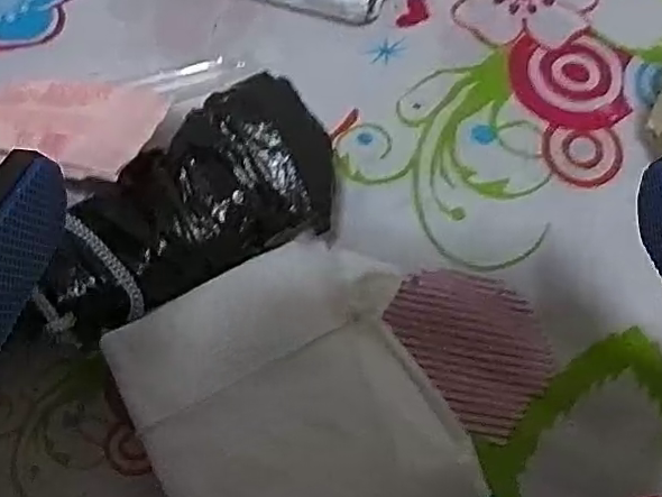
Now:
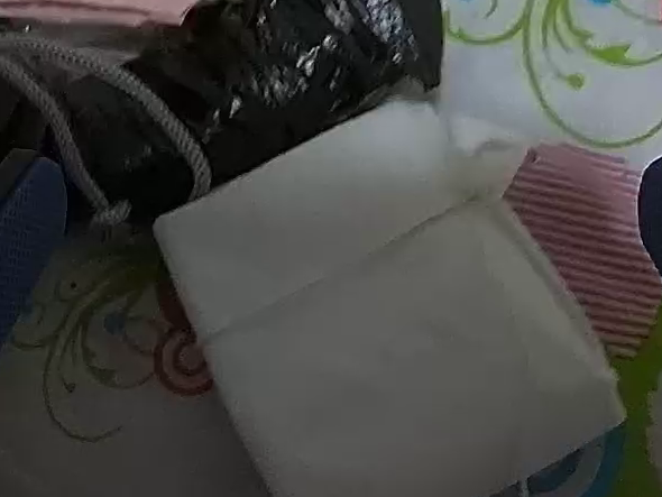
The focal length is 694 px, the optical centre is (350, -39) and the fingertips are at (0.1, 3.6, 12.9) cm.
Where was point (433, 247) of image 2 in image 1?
[323, 357]
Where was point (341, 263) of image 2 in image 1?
[248, 371]
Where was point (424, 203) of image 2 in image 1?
[315, 323]
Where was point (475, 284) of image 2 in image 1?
[354, 387]
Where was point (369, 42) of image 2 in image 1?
[270, 195]
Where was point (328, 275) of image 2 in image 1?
[238, 380]
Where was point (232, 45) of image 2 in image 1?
[161, 193]
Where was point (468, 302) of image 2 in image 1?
[348, 401]
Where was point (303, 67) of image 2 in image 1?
[217, 216]
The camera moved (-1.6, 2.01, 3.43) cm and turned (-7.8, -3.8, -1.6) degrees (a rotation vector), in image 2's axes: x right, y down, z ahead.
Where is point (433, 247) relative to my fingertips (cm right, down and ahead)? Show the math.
Match in image 1: (323, 357)
Lens distortion: too large to triangulate
Depth: about 12.9 cm
Right of the camera: about 1.7 cm
Down from the camera: about 5.7 cm
Offset = (right, down, depth) - fingertips = (1.7, 5.7, 12.9) - (0.1, 3.6, 12.9) = (1.6, 2.1, 0.0) cm
Between the fingers? no
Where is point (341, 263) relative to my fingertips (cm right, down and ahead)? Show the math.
Match in image 1: (248, 371)
Lens distortion: too large to triangulate
Depth: about 12.9 cm
Right of the camera: about -0.2 cm
Down from the camera: about 6.0 cm
Offset = (right, down, depth) - fingertips = (-0.2, 6.0, 12.9) - (0.1, 3.6, 12.9) = (-0.3, 2.4, 0.0) cm
Between the fingers? no
